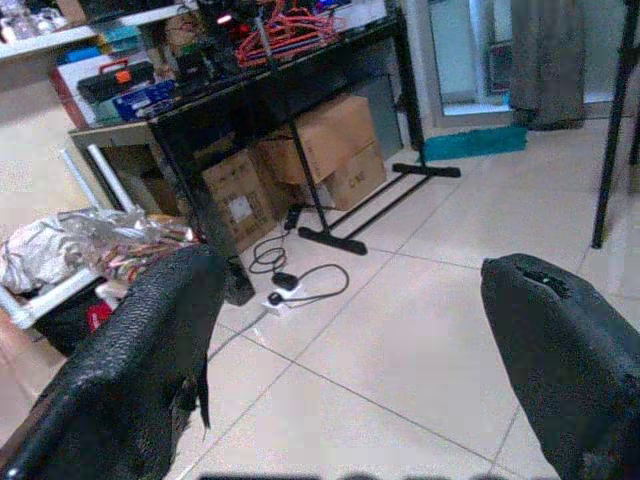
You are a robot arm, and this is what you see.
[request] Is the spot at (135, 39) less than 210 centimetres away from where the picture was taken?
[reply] Yes
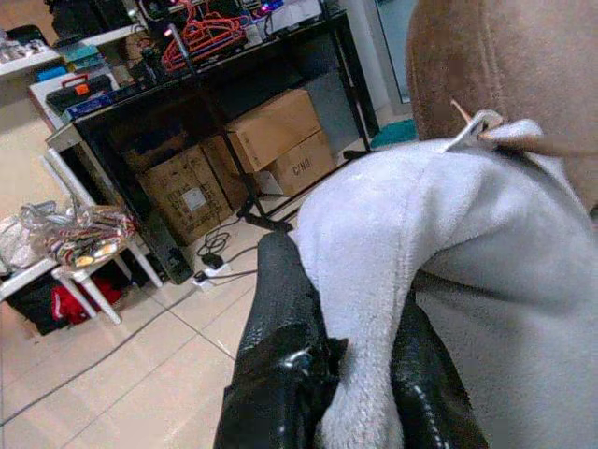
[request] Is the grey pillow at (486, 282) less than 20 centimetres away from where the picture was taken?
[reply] Yes
